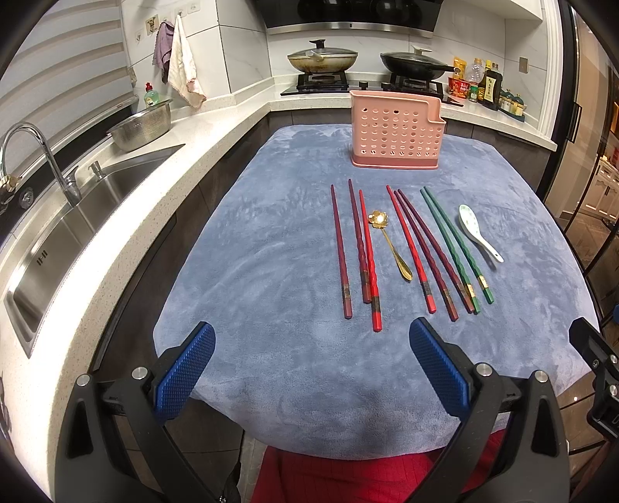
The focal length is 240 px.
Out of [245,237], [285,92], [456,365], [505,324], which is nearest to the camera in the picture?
[456,365]

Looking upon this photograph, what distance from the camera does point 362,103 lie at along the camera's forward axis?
34.6 centimetres

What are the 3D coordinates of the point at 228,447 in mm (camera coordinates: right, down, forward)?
(-243, 583, 494)

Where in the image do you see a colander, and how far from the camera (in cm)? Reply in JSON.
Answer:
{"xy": [141, 124], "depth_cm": 54.3}

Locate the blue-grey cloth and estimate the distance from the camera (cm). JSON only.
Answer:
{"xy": [271, 271], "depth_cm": 28.9}

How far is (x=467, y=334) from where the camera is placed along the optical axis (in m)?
0.204

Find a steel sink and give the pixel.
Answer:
[74, 228]

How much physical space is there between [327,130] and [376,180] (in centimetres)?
28.6

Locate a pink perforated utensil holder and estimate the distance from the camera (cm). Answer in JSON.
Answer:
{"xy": [397, 136], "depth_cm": 38.0}

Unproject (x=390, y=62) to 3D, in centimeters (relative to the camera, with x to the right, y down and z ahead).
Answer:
(35.5, -82.7, 75.5)

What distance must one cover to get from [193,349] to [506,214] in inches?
19.04

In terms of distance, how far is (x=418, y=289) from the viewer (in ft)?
0.828

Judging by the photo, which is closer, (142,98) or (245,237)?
(245,237)

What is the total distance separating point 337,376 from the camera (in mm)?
199

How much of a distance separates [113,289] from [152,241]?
0.334ft

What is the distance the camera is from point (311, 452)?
0.555 feet

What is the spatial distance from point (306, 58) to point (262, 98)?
0.257 m

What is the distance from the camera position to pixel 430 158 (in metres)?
0.413

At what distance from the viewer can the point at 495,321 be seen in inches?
8.12

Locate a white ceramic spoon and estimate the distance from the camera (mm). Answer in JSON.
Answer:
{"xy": [478, 232], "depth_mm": 289}

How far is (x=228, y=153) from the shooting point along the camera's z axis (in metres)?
0.536

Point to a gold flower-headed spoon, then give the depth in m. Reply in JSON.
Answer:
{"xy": [389, 244], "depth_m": 0.302}

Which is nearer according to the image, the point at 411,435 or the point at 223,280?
the point at 411,435
